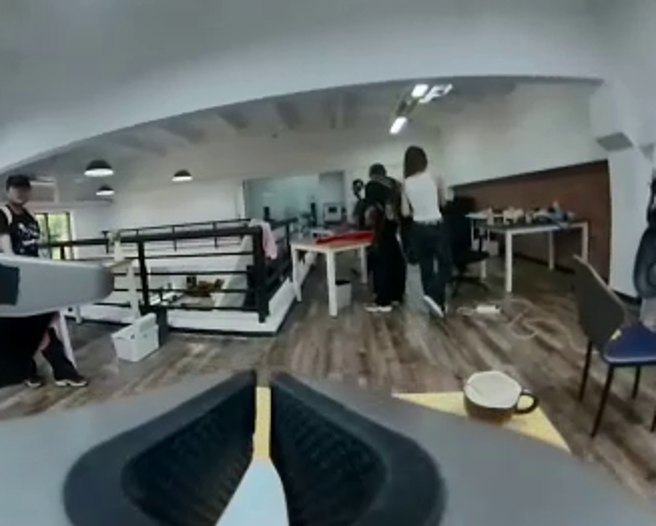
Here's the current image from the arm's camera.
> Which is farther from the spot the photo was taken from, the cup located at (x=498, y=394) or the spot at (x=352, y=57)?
the spot at (x=352, y=57)
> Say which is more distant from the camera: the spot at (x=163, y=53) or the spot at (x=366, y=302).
the spot at (x=366, y=302)
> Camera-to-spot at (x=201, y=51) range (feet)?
around 7.7ft
